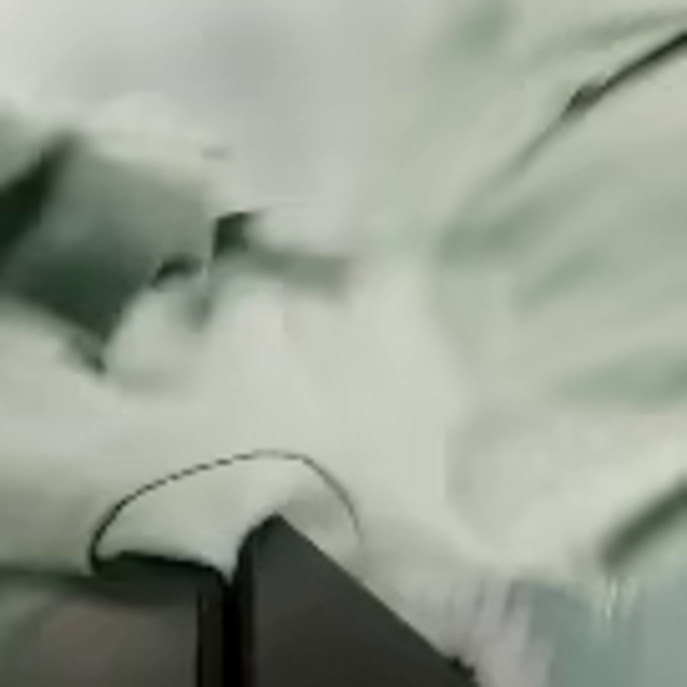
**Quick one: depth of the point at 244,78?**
51.3 cm.

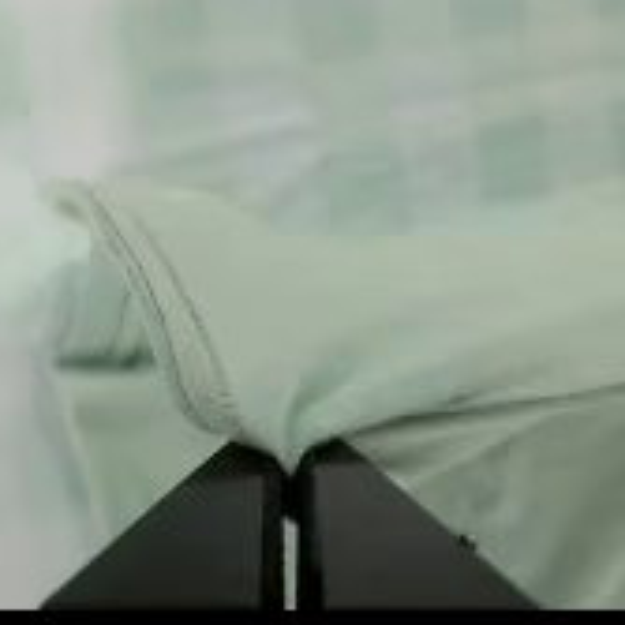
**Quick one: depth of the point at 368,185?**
41.4 cm.

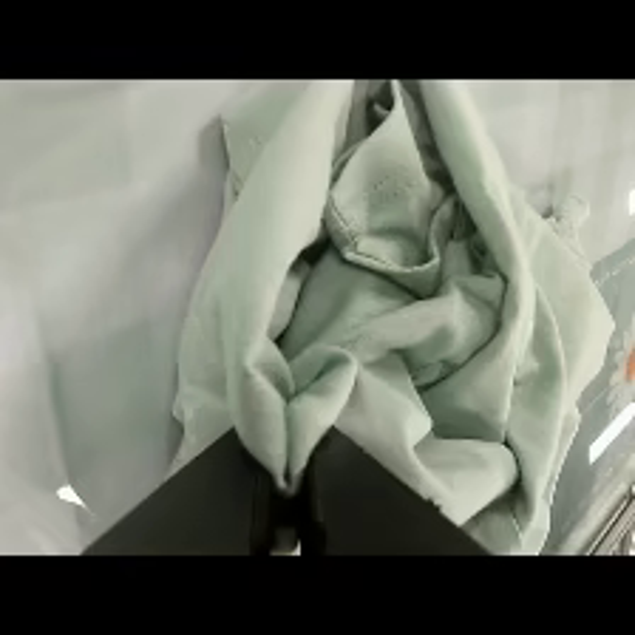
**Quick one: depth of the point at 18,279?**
17.1 cm.

